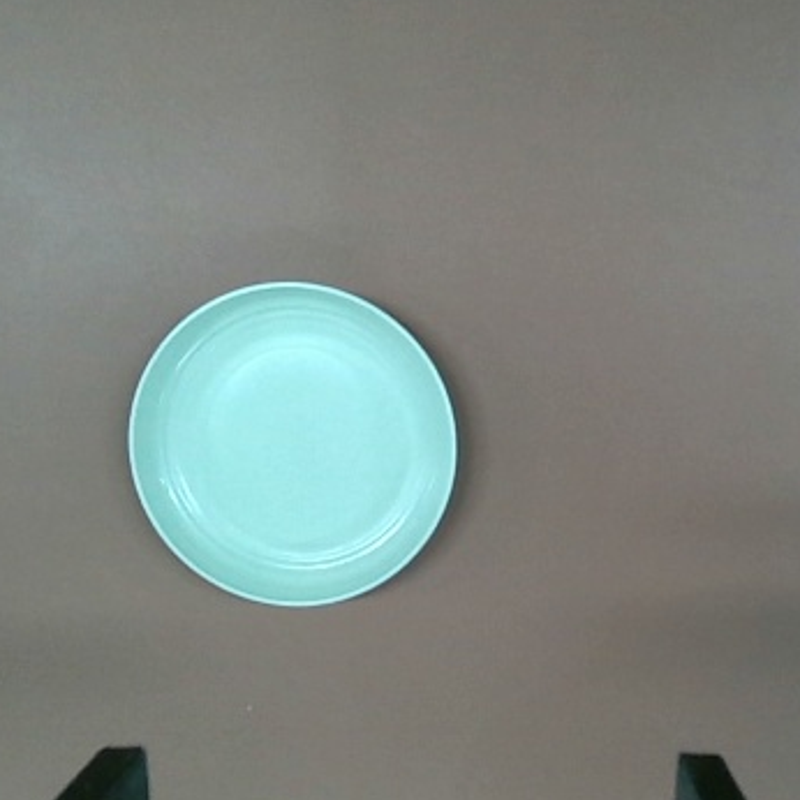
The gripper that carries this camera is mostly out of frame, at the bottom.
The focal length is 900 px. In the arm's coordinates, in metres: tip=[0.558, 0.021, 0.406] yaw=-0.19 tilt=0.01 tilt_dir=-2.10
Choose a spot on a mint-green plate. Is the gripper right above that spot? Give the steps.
Mint-green plate: pixel (294, 445)
Where the gripper would land: (458, 466)
Gap right in the image ~ -0.103 m
Gap up in the image ~ 0.012 m
Image right, in the arm's axes = (cos(yaw), sin(yaw)) = (cos(-0.19), sin(-0.19)) = (0.982, -0.189)
Image up, in the arm's axes = (-sin(yaw), cos(yaw)) = (0.189, 0.982)
Move = gap right * image right + gap up * image up = -0.103 * (0.982, -0.189) + 0.012 * (0.189, 0.982) = (-0.099, 0.031) m
New position = tip + move = (0.558, 0.021) + (-0.099, 0.031) = (0.459, 0.052) m
Distance to move = sqrt((-0.099)**2 + 0.031**2) = 0.104 m
Lined up (within 0.02 m)? 0.104 >= 0.02, so no
